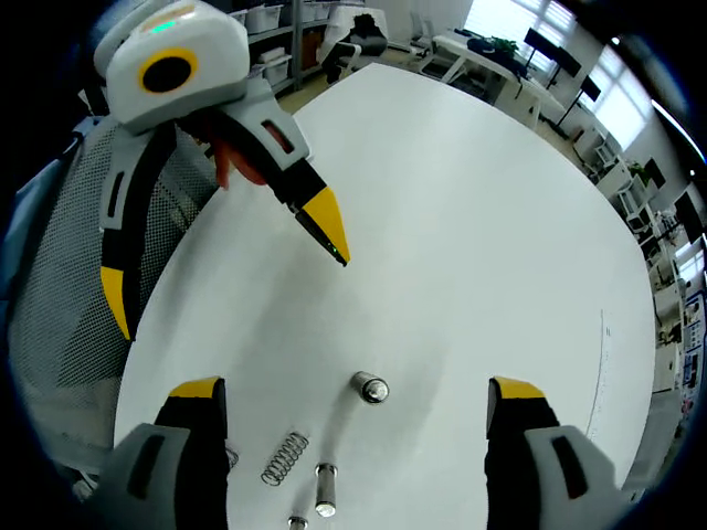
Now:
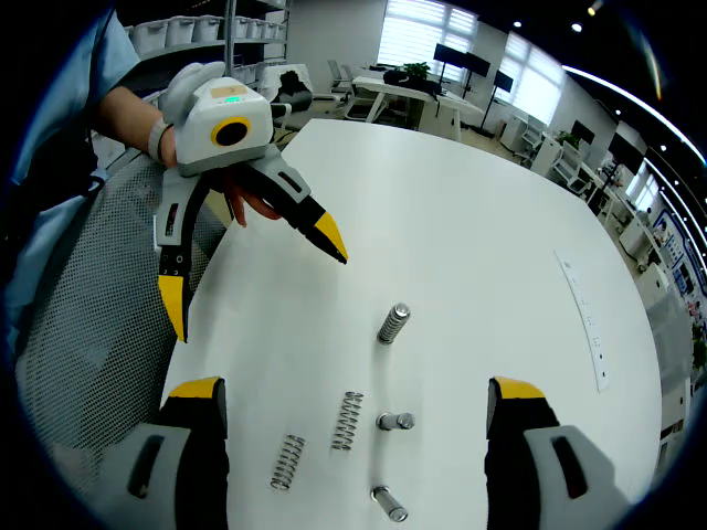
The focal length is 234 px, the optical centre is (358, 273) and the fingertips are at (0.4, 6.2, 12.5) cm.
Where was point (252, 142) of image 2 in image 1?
[204, 84]
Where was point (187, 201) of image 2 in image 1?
[133, 169]
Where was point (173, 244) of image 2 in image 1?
[114, 228]
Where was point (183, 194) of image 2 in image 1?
[131, 159]
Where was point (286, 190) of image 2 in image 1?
[268, 148]
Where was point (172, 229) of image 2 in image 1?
[115, 207]
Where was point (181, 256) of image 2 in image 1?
[124, 243]
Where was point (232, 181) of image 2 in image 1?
[211, 129]
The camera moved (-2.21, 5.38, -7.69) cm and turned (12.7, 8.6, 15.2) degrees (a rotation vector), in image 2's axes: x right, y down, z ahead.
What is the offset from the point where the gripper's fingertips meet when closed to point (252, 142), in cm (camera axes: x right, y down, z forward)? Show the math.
In image 1: (204, 84)
Lens distortion: too large to triangulate
Depth ≈ 14.6 cm
Right of the camera ≈ -8.1 cm
Down from the camera ≈ -10.0 cm
From the fingertips = (right, down, depth) - fingertips = (-8.1, -10.0, 14.6) - (0.4, 6.2, 12.5) = (-8.5, -16.2, 2.1) cm
Between the fingers? no
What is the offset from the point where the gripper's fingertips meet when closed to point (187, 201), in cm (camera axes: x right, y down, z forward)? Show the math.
In image 1: (133, 169)
Lens distortion: too large to triangulate
Depth ≈ 13.8 cm
Right of the camera ≈ -13.1 cm
Down from the camera ≈ -5.5 cm
From the fingertips = (right, down, depth) - fingertips = (-13.1, -5.5, 13.8) - (0.4, 6.2, 12.5) = (-13.5, -11.7, 1.3) cm
Between the fingers? no
